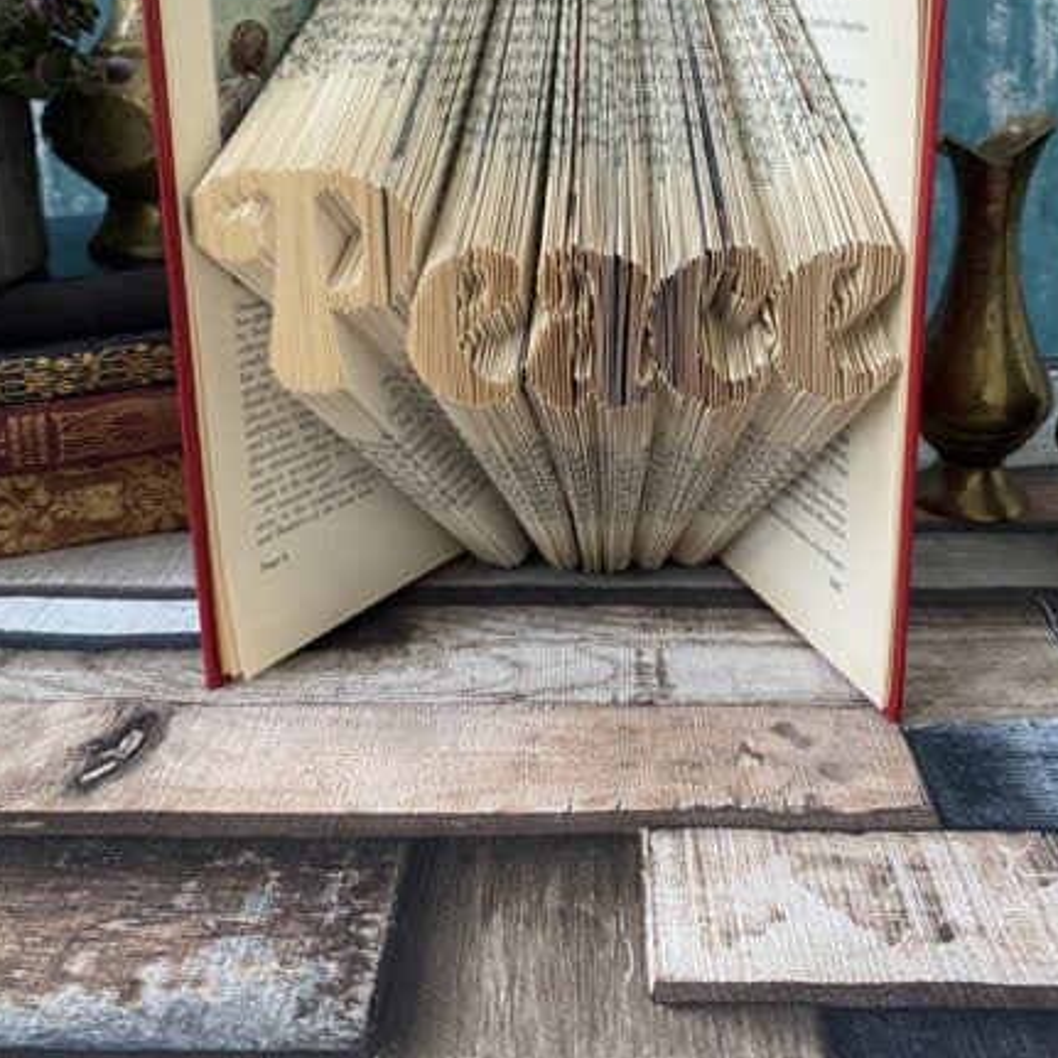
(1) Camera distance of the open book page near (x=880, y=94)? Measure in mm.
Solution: 440 mm.
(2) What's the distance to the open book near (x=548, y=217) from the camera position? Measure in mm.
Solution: 446 mm.
